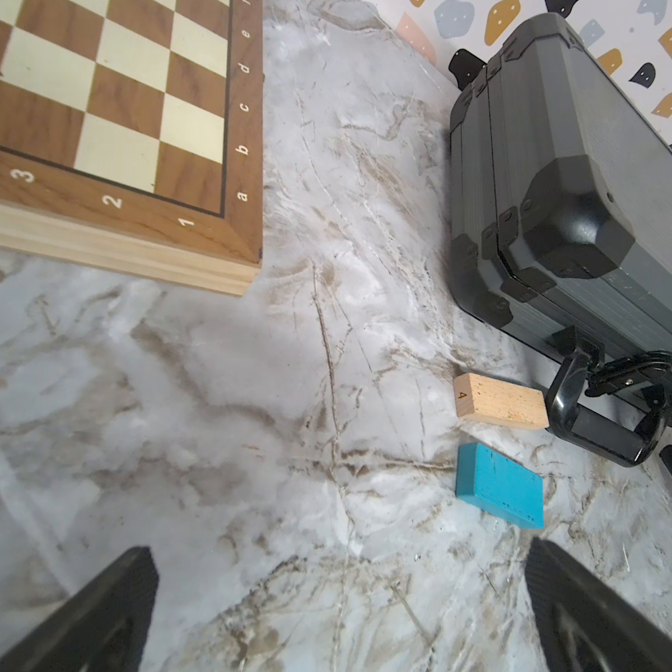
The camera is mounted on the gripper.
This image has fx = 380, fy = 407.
> What's the spatial distance between the blue block near (499, 486) and the closed wooden chessboard box near (72, 115), in metres? Round it. Answer in a sentence.
The distance is about 0.26 m.
> Let me know whether the plain wooden block near (499, 402) exceeds 0.05 m in width.
No
